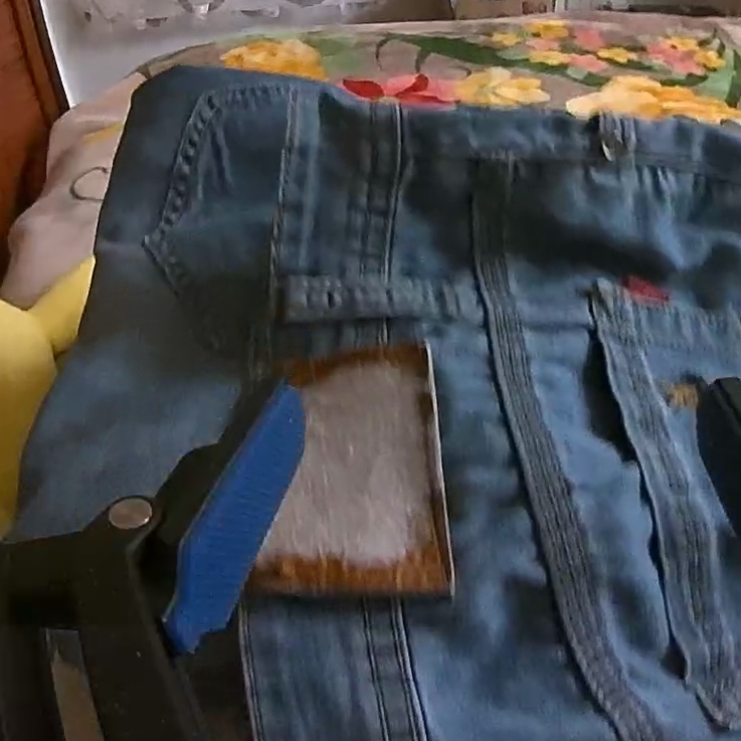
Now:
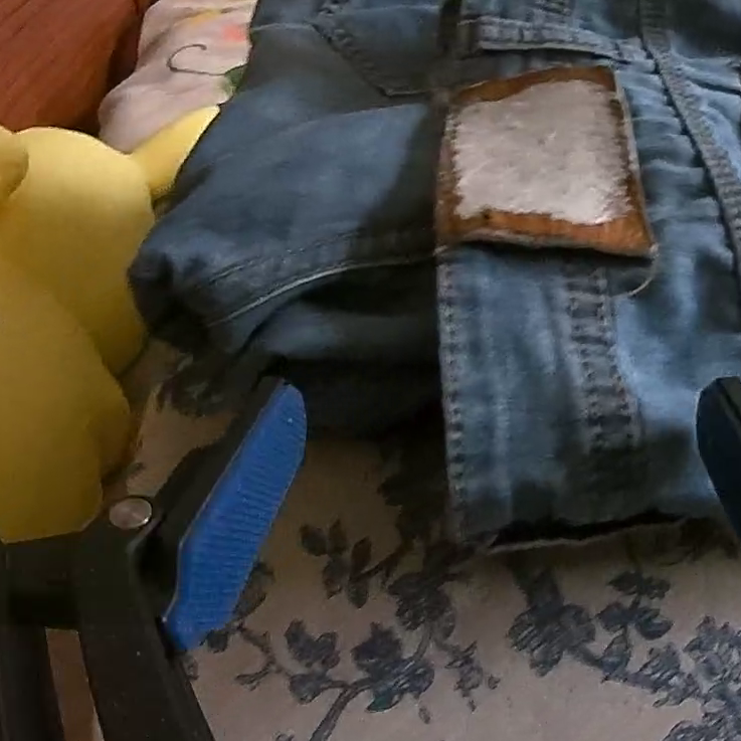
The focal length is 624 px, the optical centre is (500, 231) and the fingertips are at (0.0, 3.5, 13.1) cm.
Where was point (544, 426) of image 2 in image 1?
out of view
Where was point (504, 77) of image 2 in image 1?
[313, 357]
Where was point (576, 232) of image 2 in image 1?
[368, 577]
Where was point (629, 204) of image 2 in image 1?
[431, 530]
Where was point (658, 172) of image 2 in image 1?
[466, 483]
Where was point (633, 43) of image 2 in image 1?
[464, 282]
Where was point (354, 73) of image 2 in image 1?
[184, 318]
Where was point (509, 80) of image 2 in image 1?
[317, 362]
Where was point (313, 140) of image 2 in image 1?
[132, 434]
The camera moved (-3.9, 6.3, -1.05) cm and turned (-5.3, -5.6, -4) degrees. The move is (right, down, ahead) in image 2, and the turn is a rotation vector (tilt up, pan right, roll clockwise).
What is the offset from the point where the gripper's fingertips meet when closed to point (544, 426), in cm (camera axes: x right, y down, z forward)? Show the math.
Same point in image 1: out of view, so can't triangulate
Depth ≈ 11.9 cm
Right of the camera ≈ 0.9 cm
Down from the camera ≈ 3.9 cm
From the fingertips = (right, down, depth) − fingertips = (0.9, 3.9, 11.9) − (0.0, 3.5, 13.1) = (0.9, 0.4, -1.2) cm
Would closing now pinch that exact spot? yes
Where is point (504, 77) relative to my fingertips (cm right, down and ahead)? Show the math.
Same point in image 1: (313, 357)
Lens distortion: small
Corrected for the turn = (313, 357) rotated by (5.3, 5.6, 4) degrees = (374, 285)
Shift in y = 285 − 77 = 208 px
Pixels from centre = 285 − 231 = 54 px
Depth = (focal length × move down − pixels from centre × move ahead) ÷ shift = (624 × 6.3 − 54 × (-1.05)) ÷ 208 = (3931.2 − (-56.7)) ÷ 208 = 3987.9 ÷ 208 = 19.2 cm
Right of the camera = (x − centre x) × depth ÷ focal length = (504 − 500) × 19.2 ÷ 624 = 0.1 cm
Down from the camera = (y − centre y) × depth ÷ focal length = (77 − 231) × 19.2 ÷ 624 = -4.7 cm
From the fingertips = (right, down, depth) − fingertips = (0.1, -4.7, 19.2) − (0.0, 3.5, 13.1) = (0.1, -8.2, 6.1) cm
Would closing now pinch that exact spot? no
